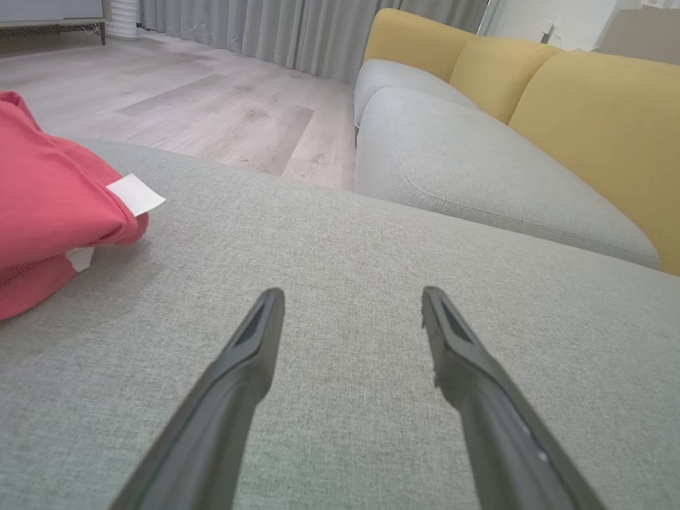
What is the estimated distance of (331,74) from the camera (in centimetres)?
329.1

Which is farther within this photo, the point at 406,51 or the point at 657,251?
the point at 406,51

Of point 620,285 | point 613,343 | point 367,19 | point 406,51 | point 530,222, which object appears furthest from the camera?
point 367,19

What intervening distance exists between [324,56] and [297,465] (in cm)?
361.8

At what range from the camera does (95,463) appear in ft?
0.42

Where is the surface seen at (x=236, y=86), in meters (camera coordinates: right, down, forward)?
(-0.643, -1.060, 2.230)

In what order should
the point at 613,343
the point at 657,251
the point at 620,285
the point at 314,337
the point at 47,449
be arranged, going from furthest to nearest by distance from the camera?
the point at 657,251, the point at 620,285, the point at 613,343, the point at 314,337, the point at 47,449

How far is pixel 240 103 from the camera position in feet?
6.37

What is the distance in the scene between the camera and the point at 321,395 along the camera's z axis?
0.559 feet

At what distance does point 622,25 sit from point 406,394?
1.91 meters

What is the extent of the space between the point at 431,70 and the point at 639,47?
141.8 centimetres

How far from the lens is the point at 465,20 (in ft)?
9.90

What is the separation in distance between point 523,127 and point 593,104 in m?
0.37

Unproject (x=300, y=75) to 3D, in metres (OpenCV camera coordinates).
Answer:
(-0.332, -1.540, 3.038)

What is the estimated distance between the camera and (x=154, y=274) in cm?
21.3

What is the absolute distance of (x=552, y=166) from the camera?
0.86 meters

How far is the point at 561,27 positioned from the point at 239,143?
5.779 ft

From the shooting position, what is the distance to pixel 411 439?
0.529 ft

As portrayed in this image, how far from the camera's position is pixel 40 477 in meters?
0.12

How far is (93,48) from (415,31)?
205.2cm

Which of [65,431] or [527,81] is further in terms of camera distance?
[527,81]

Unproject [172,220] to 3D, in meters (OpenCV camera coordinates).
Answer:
(-0.125, -0.026, 0.265)
